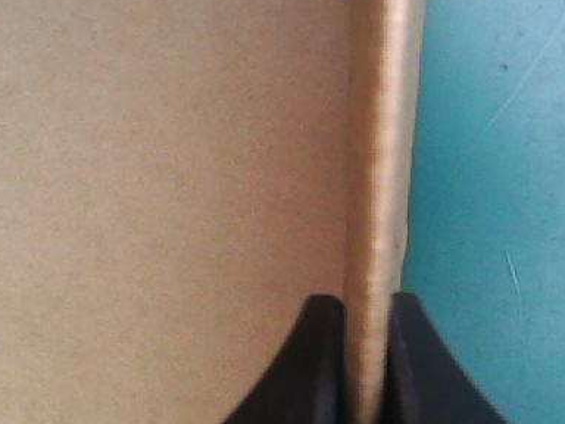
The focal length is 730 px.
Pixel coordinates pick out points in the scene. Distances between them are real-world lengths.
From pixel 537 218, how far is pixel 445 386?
11.4 cm

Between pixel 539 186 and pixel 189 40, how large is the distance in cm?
10.0

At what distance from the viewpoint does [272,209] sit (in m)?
0.196

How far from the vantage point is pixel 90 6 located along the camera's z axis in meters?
0.190

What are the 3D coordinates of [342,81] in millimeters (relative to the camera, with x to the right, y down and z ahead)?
(15, -33, 183)

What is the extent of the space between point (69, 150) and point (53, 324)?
52 millimetres

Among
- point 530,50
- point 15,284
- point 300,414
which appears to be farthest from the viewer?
point 15,284

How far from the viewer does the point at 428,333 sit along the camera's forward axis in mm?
104

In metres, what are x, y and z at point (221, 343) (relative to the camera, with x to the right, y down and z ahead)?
(-0.017, 0.037, 0.210)

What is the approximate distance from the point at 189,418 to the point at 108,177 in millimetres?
73

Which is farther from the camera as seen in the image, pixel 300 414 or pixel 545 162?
pixel 545 162

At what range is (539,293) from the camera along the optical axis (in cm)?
19.6

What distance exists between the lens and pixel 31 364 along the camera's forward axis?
0.737ft

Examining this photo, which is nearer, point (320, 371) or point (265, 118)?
point (320, 371)

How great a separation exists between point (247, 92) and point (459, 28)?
0.057 m

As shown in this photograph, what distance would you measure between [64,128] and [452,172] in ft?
0.345

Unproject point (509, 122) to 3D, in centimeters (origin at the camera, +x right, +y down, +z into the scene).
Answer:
(6.0, -2.3, 18.6)

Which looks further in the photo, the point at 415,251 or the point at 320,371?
the point at 415,251

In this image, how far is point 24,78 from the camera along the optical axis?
200 mm

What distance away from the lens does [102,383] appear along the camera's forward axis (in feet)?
0.727

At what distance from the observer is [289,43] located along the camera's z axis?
18.3 centimetres

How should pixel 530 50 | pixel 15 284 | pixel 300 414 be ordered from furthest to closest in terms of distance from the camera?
pixel 15 284 > pixel 530 50 > pixel 300 414

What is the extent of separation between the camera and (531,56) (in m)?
0.181
